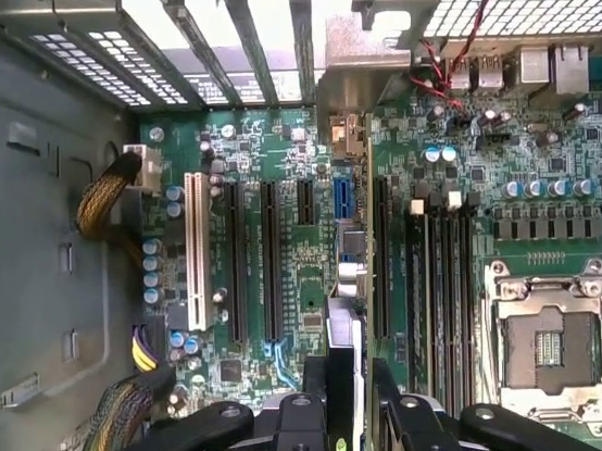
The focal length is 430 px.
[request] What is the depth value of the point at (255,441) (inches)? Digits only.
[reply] 4.0
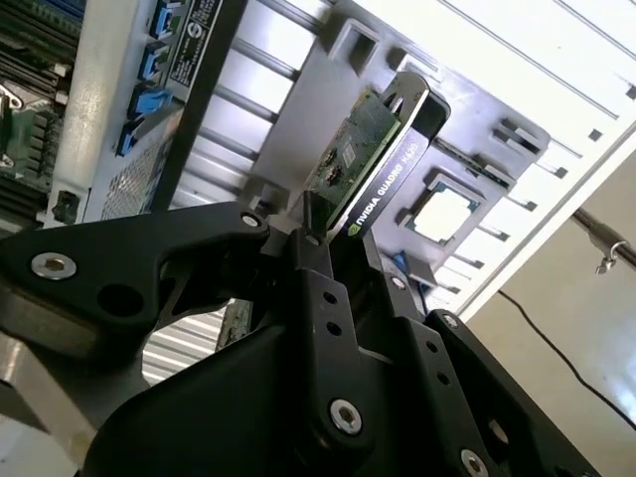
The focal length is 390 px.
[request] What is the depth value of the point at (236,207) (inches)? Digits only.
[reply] 4.4
